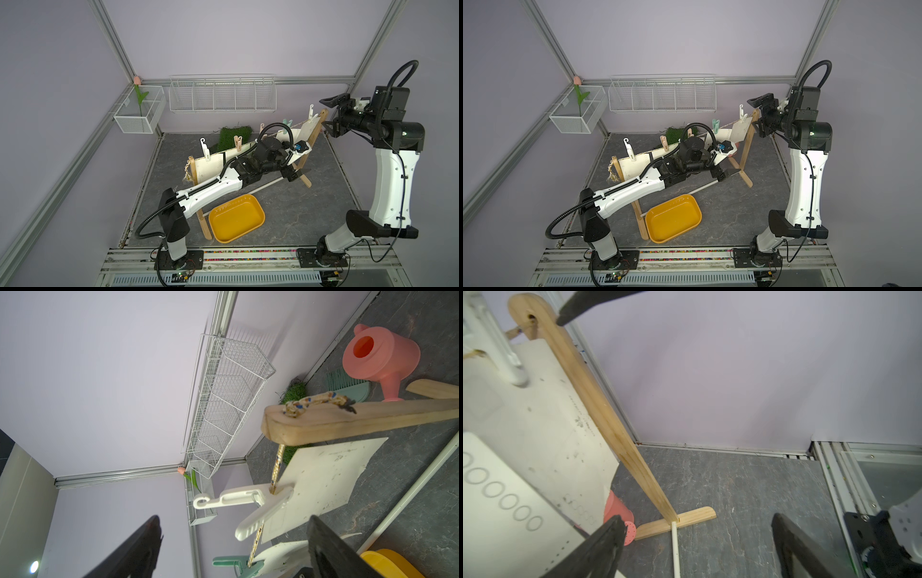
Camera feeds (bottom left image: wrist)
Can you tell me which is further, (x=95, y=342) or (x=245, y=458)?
(x=245, y=458)

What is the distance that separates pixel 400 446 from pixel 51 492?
1.243m

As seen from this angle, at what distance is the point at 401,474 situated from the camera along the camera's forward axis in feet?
1.261

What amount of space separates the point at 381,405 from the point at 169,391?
0.489m

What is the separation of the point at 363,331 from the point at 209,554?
0.950 meters

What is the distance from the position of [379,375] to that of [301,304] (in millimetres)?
231

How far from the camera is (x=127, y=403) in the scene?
50.9 centimetres

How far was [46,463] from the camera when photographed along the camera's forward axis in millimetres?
665

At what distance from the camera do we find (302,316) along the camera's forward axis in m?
0.416

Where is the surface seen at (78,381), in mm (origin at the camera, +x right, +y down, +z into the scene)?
(-374, -123, 418)

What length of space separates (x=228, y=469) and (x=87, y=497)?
71.4 centimetres

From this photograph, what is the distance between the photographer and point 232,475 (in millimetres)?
1061

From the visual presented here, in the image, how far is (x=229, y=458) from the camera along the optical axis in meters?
1.069

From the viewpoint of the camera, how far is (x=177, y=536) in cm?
81.5

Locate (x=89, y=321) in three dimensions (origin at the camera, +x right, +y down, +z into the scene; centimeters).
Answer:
(-27.0, -20.2, 32.1)

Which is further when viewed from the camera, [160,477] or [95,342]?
[160,477]

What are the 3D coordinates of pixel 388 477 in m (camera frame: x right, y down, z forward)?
(0.395, 0.100, 0.407)

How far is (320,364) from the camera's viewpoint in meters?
0.554

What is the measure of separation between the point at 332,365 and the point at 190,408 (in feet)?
1.596

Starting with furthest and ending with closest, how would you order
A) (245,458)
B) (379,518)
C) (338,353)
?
1. (245,458)
2. (338,353)
3. (379,518)

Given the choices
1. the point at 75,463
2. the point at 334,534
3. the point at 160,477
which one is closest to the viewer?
the point at 334,534

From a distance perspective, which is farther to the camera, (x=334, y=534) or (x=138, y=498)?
(x=138, y=498)

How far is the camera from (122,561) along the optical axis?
0.226ft
